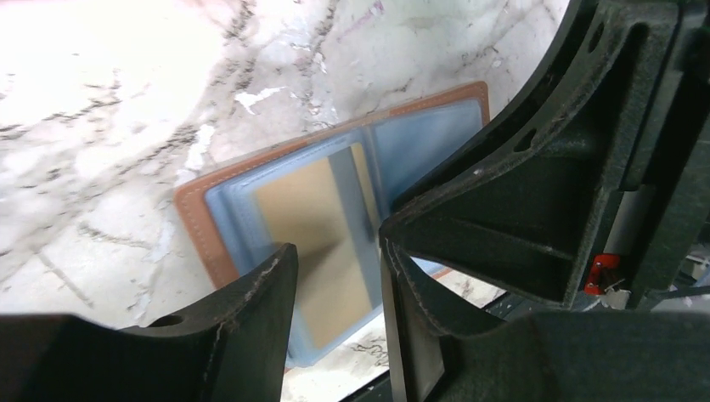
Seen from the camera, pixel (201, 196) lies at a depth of 14.9 cm.
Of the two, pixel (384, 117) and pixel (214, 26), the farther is pixel (384, 117).
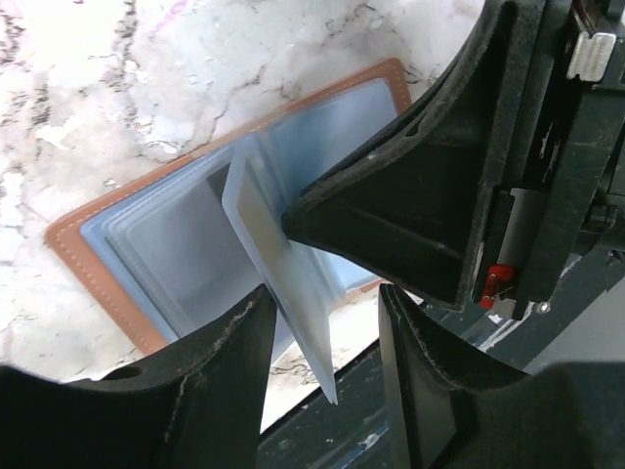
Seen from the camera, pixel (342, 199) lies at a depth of 15.8 cm.
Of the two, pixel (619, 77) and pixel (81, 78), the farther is pixel (81, 78).
